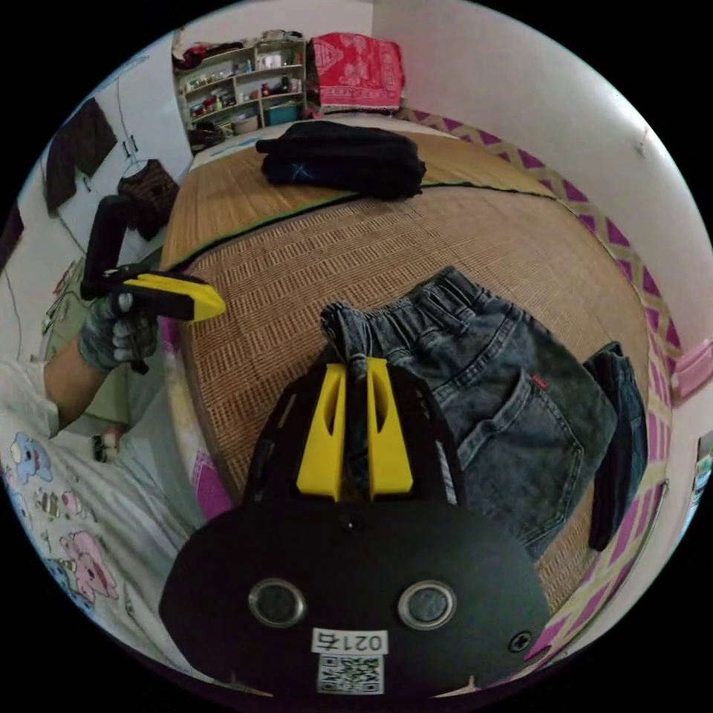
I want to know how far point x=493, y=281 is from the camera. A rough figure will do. Approximately 0.28 m.
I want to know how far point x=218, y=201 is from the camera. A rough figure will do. Approximately 0.34 m.
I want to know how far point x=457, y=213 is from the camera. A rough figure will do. Approximately 0.35 m.
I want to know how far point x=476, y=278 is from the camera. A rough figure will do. Approximately 0.28 m.
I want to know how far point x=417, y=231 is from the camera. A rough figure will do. Approximately 0.31 m.
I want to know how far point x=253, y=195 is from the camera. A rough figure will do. Approximately 0.34 m.
